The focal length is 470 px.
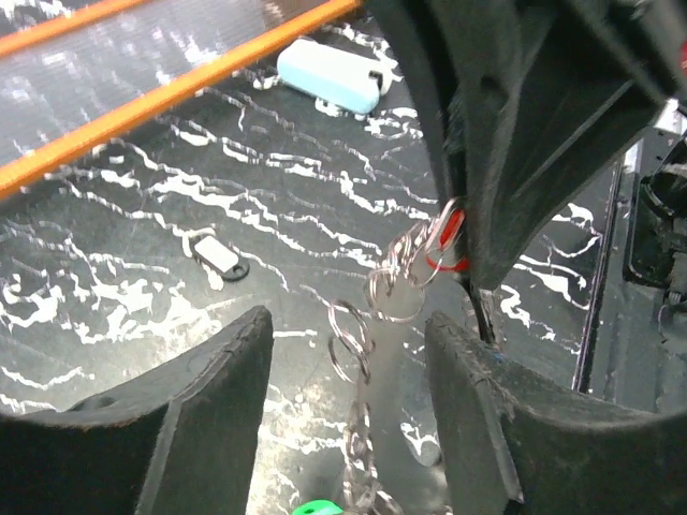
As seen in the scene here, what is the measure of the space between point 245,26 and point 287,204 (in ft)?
0.885

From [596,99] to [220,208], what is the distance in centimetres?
27.9

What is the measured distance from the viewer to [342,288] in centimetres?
31.4

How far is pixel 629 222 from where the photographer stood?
1.202ft

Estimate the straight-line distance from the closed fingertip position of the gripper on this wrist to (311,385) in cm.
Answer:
13.6

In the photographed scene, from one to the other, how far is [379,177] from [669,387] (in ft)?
0.821

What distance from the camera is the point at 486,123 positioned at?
0.117 meters

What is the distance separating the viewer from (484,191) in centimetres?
13.3

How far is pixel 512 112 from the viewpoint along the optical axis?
11.1cm

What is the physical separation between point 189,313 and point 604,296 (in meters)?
0.284

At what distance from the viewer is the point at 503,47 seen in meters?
0.098

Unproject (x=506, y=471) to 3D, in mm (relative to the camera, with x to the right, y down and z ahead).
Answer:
(25, 32, 69)

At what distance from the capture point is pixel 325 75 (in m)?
0.428

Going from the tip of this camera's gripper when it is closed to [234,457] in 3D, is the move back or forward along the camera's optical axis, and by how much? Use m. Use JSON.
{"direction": "back", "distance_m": 0.046}

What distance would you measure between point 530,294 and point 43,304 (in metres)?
0.321

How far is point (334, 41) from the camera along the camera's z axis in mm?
515

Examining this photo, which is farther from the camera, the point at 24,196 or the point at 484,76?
the point at 24,196

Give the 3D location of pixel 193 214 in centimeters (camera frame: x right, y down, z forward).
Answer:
(-11.1, -3.2, 34.8)

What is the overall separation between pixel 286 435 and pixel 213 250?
13.7 cm

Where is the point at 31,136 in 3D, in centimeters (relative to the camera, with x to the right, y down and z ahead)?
(-25.8, -10.0, 38.8)

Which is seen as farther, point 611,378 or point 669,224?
point 669,224

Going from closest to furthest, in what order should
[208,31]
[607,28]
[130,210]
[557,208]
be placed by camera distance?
[607,28]
[557,208]
[130,210]
[208,31]

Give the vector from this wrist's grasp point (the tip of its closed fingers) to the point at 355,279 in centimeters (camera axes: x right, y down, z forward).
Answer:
(0.7, -0.4, 17.0)

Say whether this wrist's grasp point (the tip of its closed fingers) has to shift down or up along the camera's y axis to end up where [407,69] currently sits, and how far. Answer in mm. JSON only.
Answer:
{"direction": "up", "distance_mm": 72}

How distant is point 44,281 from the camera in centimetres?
30.6

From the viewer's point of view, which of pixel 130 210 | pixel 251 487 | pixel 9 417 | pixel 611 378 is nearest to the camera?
pixel 9 417

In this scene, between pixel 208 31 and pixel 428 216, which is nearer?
pixel 428 216
